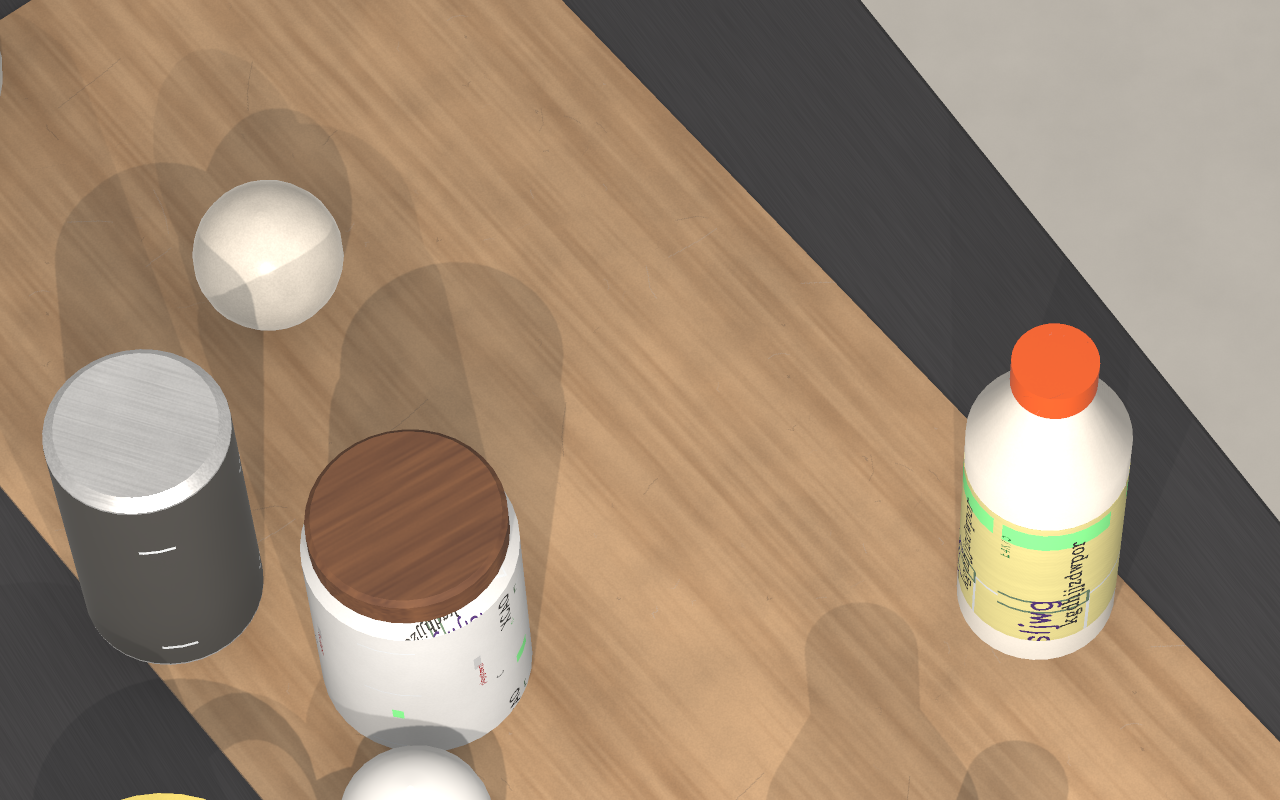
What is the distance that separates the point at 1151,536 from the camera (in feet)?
5.812

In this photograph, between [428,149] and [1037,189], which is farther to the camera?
[1037,189]

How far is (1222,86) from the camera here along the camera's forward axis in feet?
9.655

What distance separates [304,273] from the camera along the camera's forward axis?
1.786 meters

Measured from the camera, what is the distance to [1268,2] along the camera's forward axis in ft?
9.755

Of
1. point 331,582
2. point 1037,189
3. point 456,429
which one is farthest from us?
point 1037,189

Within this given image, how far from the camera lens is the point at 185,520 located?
5.463 ft

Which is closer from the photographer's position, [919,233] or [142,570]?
[142,570]

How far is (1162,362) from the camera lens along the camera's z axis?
2845mm

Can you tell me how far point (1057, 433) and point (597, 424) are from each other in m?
0.233

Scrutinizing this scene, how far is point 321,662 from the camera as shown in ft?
5.651

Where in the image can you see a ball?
(268,255)

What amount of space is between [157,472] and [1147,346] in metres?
1.286

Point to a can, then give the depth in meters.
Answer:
[154, 505], 1.652 meters

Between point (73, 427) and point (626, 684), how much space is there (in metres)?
0.228

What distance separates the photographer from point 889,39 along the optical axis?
1888mm

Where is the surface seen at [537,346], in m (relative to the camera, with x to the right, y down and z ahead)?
(-0.039, -0.020, 1.818)

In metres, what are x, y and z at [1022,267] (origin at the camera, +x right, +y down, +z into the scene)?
(0.146, -0.051, 1.832)

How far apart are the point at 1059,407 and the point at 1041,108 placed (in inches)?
52.76
